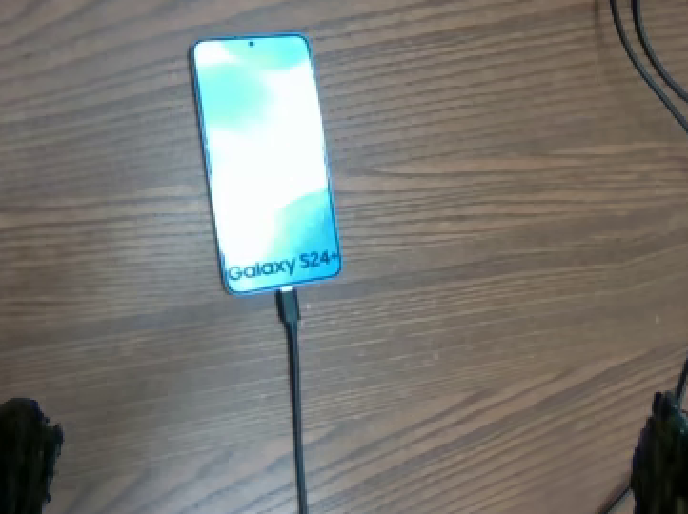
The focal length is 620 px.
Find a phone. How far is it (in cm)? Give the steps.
Pixel: (256, 73)
Edge pixels: (248, 37), (284, 286)
Apparent size = sqrt((284 - 248)^2 + (286 - 37)^2) = 252 px
Physical size ≈ 15.6 cm
Distance from the camera = focal length * physical size / apparent size = 620 * 15.6 / 252 = 38.4 cm
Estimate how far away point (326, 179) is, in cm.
39.7
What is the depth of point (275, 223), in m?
0.385
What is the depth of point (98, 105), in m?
0.362
